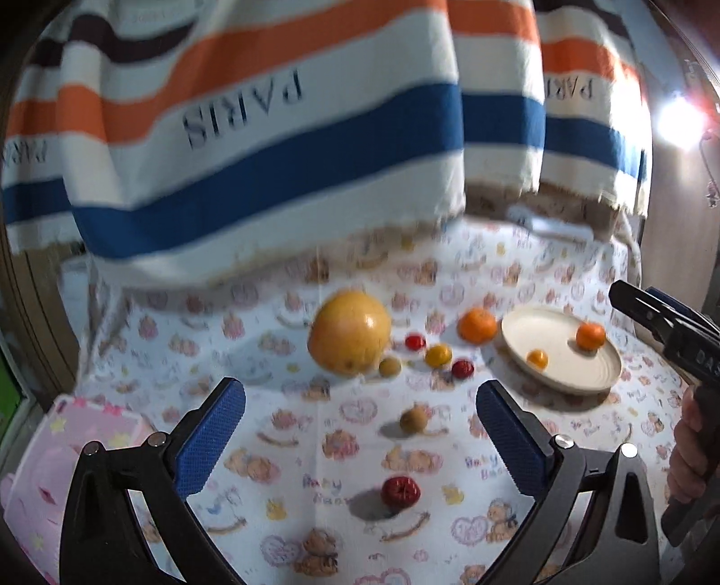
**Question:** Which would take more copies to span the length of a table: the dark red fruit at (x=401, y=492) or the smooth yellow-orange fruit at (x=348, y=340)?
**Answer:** The dark red fruit

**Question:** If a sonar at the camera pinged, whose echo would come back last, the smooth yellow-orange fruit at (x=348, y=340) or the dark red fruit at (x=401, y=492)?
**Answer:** The smooth yellow-orange fruit

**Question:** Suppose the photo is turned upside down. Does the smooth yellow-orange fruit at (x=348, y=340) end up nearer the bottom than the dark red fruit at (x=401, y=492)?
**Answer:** Yes

